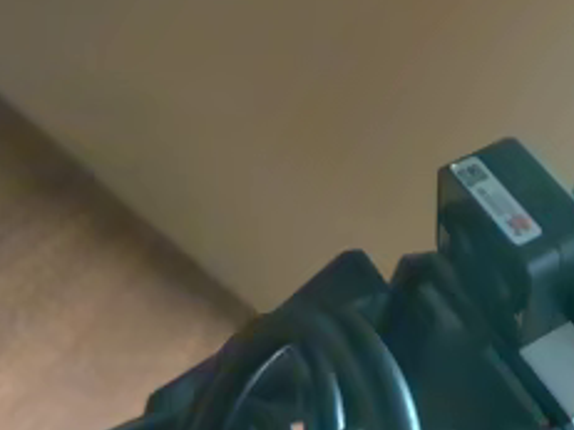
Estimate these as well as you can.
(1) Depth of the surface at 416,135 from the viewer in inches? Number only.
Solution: 34.1
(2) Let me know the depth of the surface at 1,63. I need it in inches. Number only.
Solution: 36.7
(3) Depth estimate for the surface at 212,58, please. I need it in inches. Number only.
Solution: 34.9
